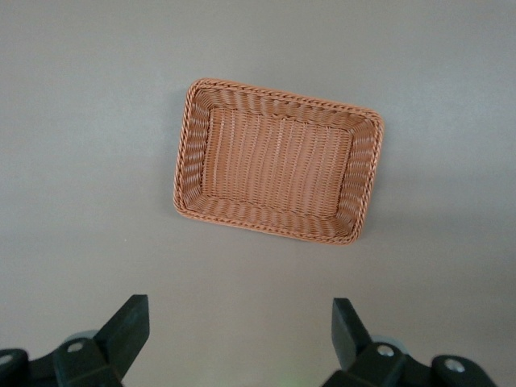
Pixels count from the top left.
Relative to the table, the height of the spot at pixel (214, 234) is 0.0 centimetres.
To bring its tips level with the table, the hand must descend 46.0 centimetres.
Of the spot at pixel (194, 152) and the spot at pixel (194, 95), the spot at pixel (194, 152) is lower.
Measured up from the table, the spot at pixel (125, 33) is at 0.0 centimetres.
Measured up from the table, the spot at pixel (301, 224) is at 2.9 centimetres.
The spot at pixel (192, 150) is 4.0 centimetres above the table.
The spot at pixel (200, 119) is 3.1 centimetres above the table.
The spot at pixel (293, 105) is 4.5 centimetres above the table.
